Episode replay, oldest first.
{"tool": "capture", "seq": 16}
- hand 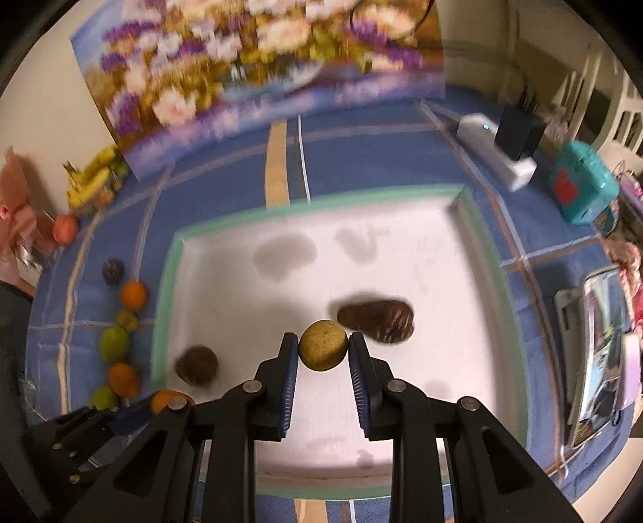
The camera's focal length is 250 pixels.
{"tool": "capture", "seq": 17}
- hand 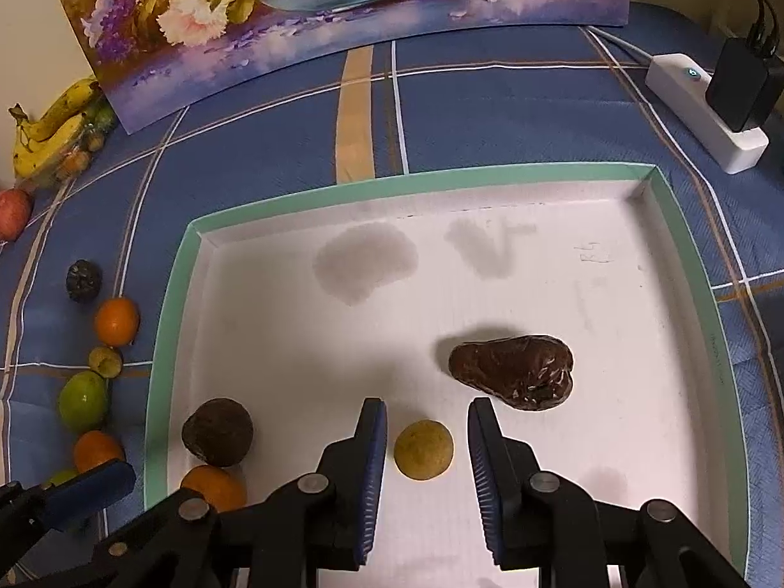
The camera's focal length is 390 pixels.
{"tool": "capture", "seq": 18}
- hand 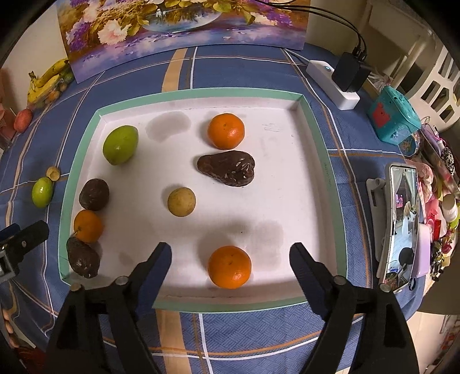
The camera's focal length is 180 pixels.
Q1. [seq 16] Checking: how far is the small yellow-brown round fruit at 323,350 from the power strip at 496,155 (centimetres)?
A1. about 28.9 cm

